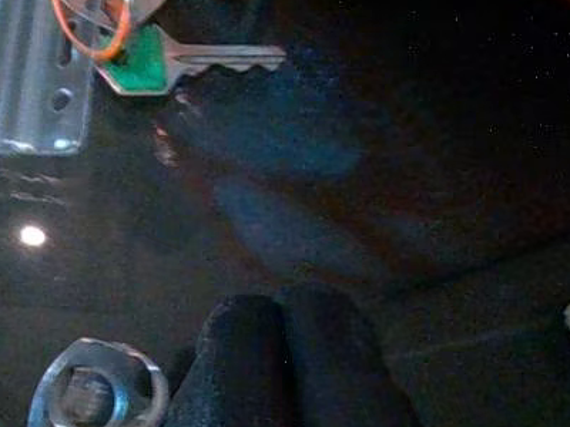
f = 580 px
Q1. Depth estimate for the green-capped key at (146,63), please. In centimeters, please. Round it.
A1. 14 cm

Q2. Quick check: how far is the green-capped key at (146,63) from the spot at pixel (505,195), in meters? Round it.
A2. 0.09 m

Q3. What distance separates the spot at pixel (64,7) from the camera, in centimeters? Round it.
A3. 14 cm

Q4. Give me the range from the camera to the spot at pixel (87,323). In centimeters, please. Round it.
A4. 12 cm

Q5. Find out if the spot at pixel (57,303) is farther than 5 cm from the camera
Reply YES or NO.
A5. YES

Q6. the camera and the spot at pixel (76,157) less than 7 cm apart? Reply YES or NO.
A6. NO

